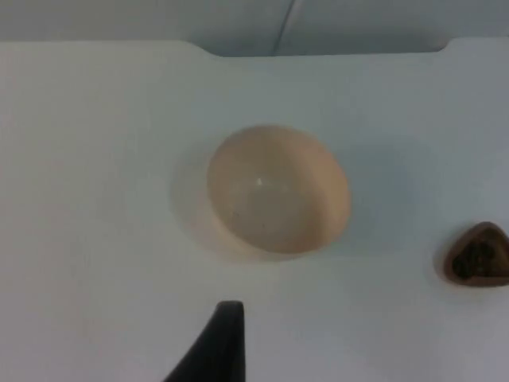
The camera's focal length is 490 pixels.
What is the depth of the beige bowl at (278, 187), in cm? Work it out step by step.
Physical size ≈ 14.1 cm
Edge pixels: (208, 189), (347, 189)
Size in pixels = 347 - 208 = 139 px
Distance from the camera = focal length * physical size / size in pixels = 490 * 14.1 / 139 = 49.7 cm
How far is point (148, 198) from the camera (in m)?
0.507
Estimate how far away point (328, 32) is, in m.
0.676
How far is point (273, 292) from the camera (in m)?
0.489
